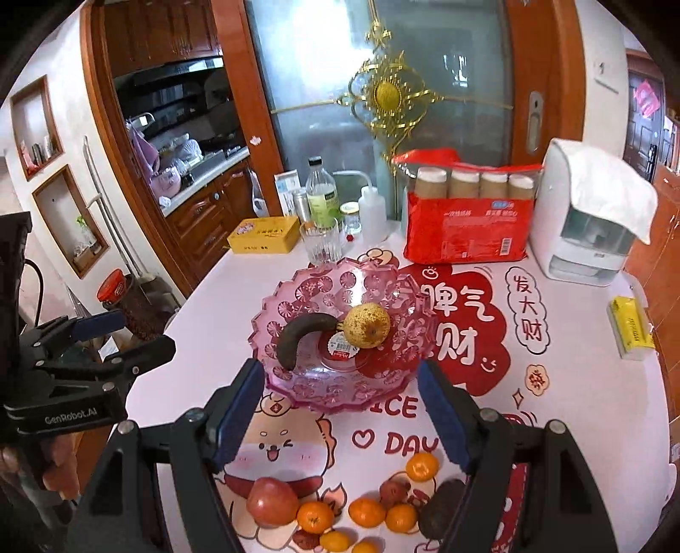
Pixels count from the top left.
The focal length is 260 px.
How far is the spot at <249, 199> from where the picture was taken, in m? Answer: ~1.775 m.
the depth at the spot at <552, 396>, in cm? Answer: ~28.3 cm.
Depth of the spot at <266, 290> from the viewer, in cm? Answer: ~54.4 cm.
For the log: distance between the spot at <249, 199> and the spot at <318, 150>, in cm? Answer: ~136.1 cm.
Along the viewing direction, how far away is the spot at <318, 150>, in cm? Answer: ~61.1 cm.
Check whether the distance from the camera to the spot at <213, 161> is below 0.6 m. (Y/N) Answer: N.
